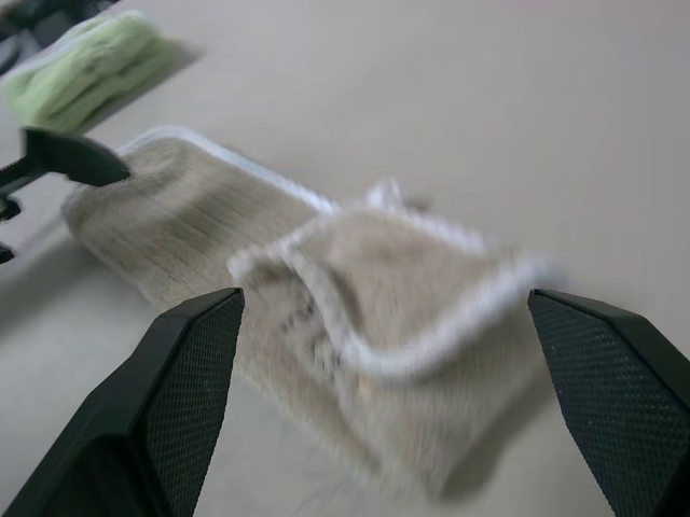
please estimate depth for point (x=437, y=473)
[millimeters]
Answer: 150 mm or so.
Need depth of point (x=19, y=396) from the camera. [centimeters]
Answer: 24.6 cm or so.
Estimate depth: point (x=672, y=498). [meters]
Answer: It's 0.062 m away.
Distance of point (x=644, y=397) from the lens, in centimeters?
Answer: 6.4 cm.
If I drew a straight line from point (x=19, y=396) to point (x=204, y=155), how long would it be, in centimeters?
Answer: It's about 19.1 cm.
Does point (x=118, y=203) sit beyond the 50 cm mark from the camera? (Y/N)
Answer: N
